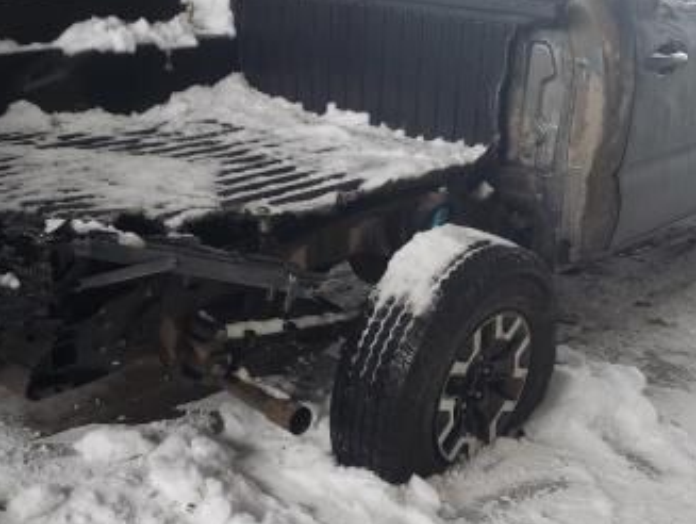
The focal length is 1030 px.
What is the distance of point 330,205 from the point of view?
299 centimetres

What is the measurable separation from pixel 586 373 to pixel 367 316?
119 centimetres

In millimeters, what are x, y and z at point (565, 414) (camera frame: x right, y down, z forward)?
(747, 525, 3603)

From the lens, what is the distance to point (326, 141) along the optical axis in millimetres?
3772

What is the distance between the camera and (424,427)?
9.87 feet

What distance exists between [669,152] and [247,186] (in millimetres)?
1620

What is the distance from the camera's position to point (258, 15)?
4.23 m

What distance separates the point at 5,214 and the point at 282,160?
1.10 meters

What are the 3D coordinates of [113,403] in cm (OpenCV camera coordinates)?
(-82, 50, 357)

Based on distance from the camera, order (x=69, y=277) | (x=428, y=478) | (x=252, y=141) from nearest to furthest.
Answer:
(x=69, y=277)
(x=428, y=478)
(x=252, y=141)

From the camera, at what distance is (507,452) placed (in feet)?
11.1

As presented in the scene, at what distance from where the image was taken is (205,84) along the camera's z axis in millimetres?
4334

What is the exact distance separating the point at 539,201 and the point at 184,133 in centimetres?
135

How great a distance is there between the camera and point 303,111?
13.6 feet

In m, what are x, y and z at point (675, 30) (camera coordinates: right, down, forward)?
(1.12, -0.79, 3.61)

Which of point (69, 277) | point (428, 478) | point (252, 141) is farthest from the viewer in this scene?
point (252, 141)

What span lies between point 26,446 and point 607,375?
2.08 meters

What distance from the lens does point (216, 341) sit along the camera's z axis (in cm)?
296

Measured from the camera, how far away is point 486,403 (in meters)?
3.27

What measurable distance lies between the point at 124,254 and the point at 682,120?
224cm

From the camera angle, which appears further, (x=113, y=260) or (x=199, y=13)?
(x=199, y=13)

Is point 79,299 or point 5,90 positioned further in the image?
point 5,90
